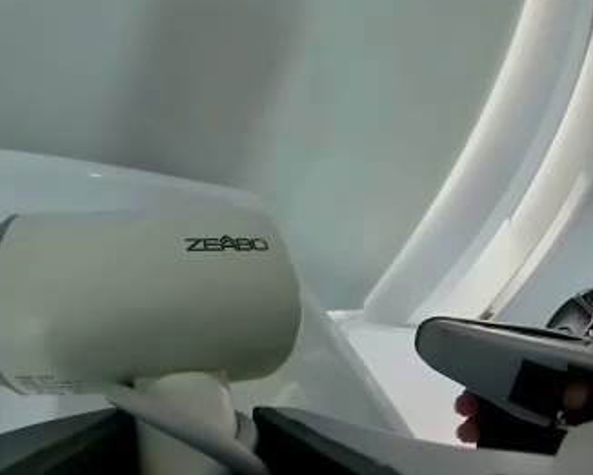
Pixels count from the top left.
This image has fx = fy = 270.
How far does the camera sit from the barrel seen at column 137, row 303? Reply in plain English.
It's 2.4 in away.
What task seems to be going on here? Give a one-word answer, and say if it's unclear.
Unclear
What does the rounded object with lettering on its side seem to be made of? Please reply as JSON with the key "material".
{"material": "plastic"}
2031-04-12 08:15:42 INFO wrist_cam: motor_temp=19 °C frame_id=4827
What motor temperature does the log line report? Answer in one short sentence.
The log line reports a motor temperature of 19 °C.
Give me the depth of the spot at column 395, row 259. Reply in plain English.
It's roughly 41.0 in from the lens.
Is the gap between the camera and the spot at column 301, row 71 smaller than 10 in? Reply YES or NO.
NO
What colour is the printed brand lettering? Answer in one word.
Black
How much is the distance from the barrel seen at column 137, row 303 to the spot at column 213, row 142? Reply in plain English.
~15.8 in
